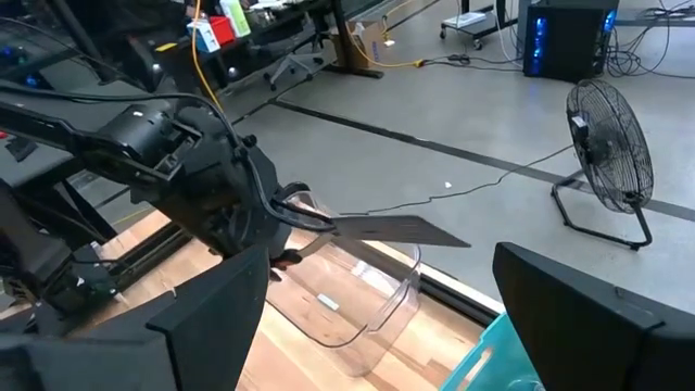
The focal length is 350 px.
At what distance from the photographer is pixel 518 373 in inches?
15.18

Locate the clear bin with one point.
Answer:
[358,293]

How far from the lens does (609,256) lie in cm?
140.1

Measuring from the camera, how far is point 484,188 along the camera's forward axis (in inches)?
74.00

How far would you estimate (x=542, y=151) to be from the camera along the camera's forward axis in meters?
2.003

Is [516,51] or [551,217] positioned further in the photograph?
[516,51]

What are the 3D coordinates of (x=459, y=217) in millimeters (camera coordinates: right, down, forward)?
(529, 113, 1757)

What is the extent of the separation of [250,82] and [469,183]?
310.5cm

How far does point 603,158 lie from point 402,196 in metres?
0.963

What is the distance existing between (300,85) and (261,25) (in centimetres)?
117.5

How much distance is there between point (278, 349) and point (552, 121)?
89.97 inches

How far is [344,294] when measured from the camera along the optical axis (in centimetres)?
54.0

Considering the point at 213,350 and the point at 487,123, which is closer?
the point at 213,350

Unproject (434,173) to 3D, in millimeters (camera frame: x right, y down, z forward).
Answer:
(479, -129, 2082)

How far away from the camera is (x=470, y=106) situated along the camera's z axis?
2.574 metres

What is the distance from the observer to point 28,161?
906 mm

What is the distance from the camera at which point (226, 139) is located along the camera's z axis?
1.112 ft
